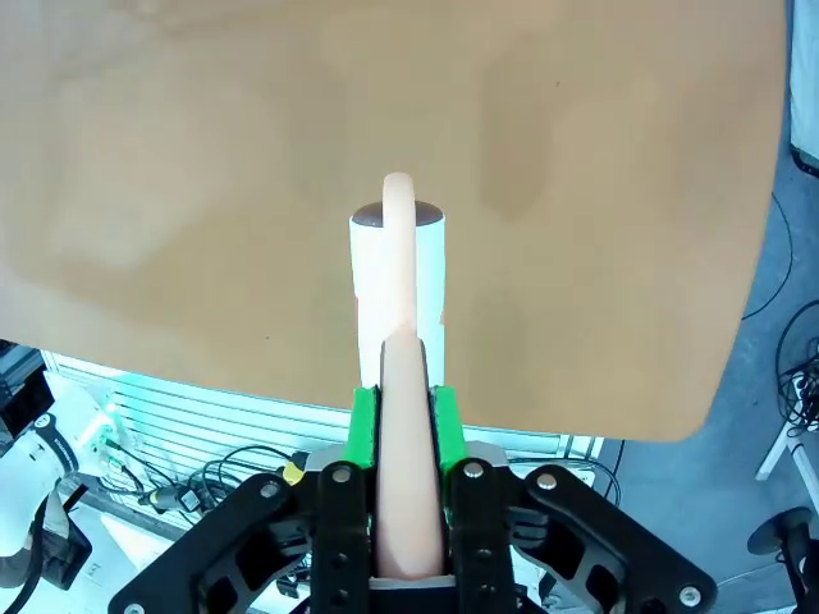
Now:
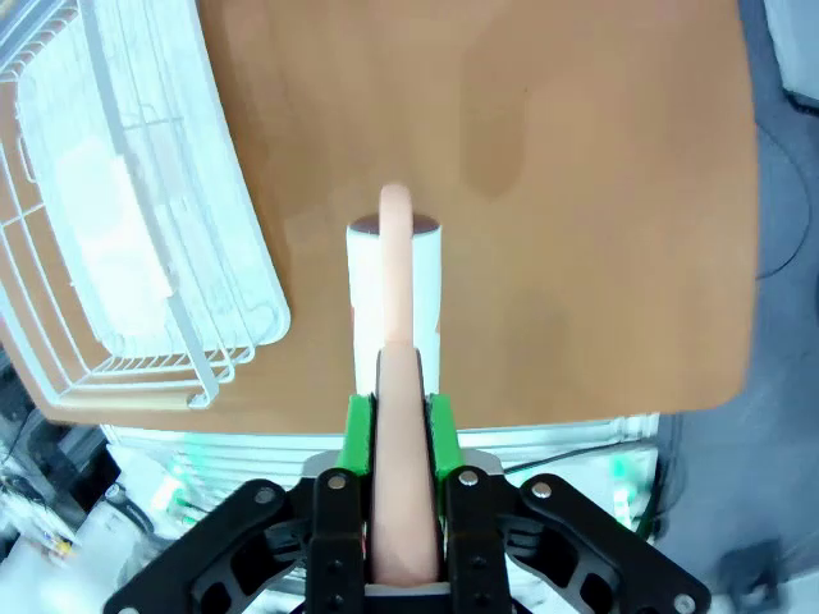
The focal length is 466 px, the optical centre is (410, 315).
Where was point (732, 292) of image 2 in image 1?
[714, 330]
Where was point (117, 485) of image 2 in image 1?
[48, 415]
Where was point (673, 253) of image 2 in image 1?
[665, 279]
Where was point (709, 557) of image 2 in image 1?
hidden
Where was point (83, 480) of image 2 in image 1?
[15, 403]
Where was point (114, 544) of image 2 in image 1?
[36, 475]
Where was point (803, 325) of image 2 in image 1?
[758, 376]
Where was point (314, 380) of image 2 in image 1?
[267, 339]
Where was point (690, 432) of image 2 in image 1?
[627, 459]
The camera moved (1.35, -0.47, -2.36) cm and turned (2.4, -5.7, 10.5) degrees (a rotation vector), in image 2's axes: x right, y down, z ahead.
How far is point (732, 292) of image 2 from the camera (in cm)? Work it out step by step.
Same point in image 1: (714, 330)
Lens distortion: too large to triangulate
Depth by eye ~ 33.9 cm
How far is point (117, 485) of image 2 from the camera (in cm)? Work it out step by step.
Same point in image 1: (48, 415)
Lens distortion: too large to triangulate
Depth by eye ~ 74.9 cm
